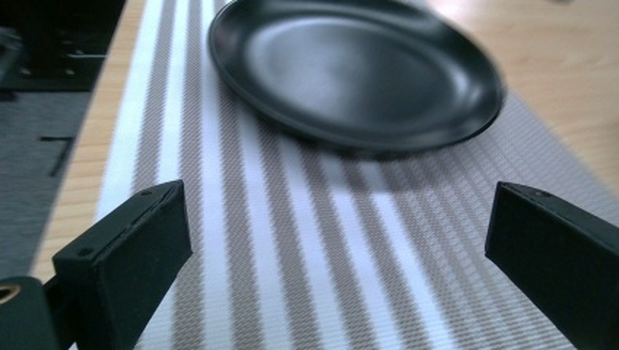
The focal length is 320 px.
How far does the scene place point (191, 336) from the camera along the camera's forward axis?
0.12m

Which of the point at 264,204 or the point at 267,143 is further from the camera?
the point at 267,143

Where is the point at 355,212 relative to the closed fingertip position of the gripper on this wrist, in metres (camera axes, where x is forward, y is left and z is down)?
(0.055, -0.015, 0.012)

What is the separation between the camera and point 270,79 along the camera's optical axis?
0.762 ft

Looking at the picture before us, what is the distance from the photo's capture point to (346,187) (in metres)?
0.18

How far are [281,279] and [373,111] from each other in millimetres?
135

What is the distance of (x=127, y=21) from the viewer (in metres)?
0.26

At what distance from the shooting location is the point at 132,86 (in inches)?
8.20

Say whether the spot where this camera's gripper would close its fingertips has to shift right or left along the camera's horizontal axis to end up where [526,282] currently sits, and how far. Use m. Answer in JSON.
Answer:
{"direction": "right", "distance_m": 0.045}

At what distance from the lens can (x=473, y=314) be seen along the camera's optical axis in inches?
5.58

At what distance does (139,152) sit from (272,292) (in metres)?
0.11

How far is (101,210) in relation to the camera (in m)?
0.15

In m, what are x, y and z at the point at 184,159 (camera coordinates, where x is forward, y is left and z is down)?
(0.176, 0.069, -0.009)

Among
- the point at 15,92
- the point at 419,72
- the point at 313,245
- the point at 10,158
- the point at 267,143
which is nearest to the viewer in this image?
the point at 313,245

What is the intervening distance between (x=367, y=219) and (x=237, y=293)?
0.07 meters

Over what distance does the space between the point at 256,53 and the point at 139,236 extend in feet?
0.69

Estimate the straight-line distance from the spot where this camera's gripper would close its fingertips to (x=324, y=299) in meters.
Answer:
0.05

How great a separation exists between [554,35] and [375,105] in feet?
0.94

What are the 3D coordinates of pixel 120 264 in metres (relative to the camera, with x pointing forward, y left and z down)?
(0.062, 0.037, 0.018)

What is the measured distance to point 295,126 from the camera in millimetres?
170

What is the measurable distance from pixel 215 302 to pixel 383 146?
0.11 meters

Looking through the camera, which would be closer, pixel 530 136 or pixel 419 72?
pixel 530 136

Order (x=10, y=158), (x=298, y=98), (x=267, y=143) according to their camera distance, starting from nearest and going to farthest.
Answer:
(x=267, y=143), (x=298, y=98), (x=10, y=158)

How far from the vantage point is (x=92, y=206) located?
15.0 centimetres

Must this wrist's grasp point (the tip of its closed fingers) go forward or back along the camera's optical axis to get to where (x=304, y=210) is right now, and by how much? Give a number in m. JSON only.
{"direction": "forward", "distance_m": 0.052}

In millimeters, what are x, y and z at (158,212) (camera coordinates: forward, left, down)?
(75, 36, 9)
